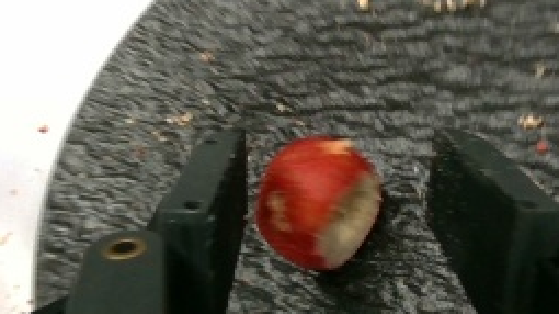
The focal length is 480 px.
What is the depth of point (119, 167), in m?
0.168
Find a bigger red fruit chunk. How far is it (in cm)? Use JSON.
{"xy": [321, 183], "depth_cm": 9.4}
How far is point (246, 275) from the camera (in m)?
0.133
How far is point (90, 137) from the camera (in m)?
0.175
